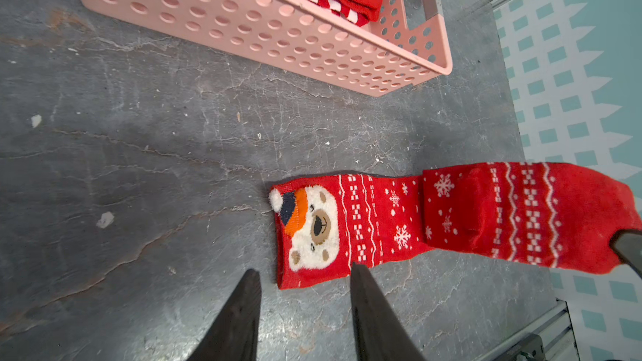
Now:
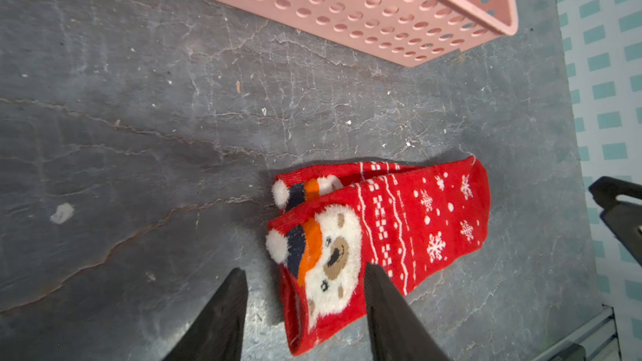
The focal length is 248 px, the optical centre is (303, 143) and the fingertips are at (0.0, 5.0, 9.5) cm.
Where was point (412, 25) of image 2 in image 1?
[373, 68]
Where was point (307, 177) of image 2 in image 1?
[297, 186]
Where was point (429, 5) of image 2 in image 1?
[384, 55]
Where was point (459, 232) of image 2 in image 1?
[422, 233]
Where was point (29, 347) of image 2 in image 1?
[80, 327]
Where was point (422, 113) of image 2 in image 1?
[388, 134]
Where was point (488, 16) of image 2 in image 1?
[427, 62]
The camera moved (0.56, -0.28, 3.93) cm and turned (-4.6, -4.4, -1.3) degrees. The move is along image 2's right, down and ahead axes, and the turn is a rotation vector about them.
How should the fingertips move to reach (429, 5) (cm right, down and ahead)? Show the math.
Match in image 1: (384, 55)
Lens distortion: small
Corrected for the turn = (384, 55) rotated by (4.6, 4.4, 1.3) degrees = (411, 31)
Shift in y = 31 - 5 = 26 px
Pixels from centre = 31 - 143 = -112 px
Depth = (focal length * move down - pixels from centre * move ahead) / shift = (248 * (-0.28) - (-112) * 3.93) / 26 = (-69.44 - (-440.16)) / 26 = 370.72 / 26 = 14.3 cm
Right of the camera: about 7.3 cm
Down from the camera: about -7.5 cm
Offset = (right, down, depth) - fingertips = (7.3, -7.5, 14.3) - (0.0, 5.0, 9.5) = (7.3, -12.5, 4.8) cm
Between the fingers? no
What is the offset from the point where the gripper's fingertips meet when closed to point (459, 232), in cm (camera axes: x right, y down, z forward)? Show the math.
Match in image 1: (422, 233)
Lens distortion: small
Corrected for the turn = (422, 233) rotated by (4.6, 4.4, 1.3) degrees = (441, 217)
Shift in x = 441 - 459 = -18 px
Pixels from centre = 441 - 303 = 138 px
Depth = (focal length * move right - pixels from centre * move ahead) / shift = (248 * 0.56 - 138 * 3.93) / (-18) = (138.88 - 542.34) / (-18) = -403.46 / (-18) = 22.4 cm
Right of the camera: about 14.1 cm
Down from the camera: about 7.5 cm
Offset = (right, down, depth) - fingertips = (14.1, 7.5, 22.4) - (0.0, 5.0, 9.5) = (14.1, 2.5, 12.9) cm
Between the fingers? no
